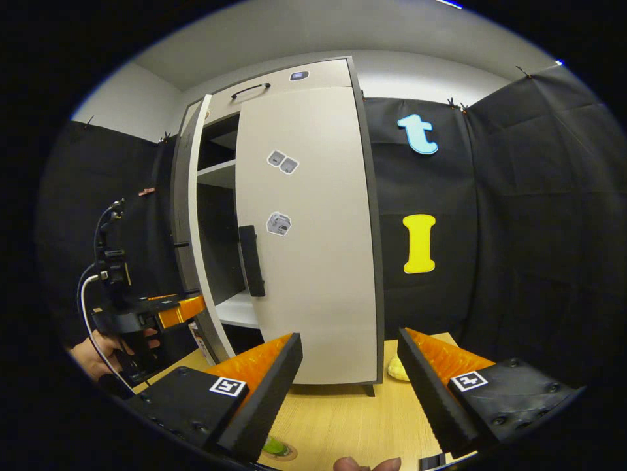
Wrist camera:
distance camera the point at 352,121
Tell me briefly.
Roughly 36.1 centimeters from the viewpoint.
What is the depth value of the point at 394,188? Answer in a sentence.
I'd say 93.8 centimeters.
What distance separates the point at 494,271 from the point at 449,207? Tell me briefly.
About 44.8 centimeters apart.
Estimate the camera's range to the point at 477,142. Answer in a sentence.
Its depth is about 79.0 centimeters.
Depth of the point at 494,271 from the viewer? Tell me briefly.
73.3 centimeters or so.
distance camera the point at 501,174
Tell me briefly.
65.3 centimeters or so.
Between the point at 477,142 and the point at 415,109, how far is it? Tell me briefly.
42.4 centimeters
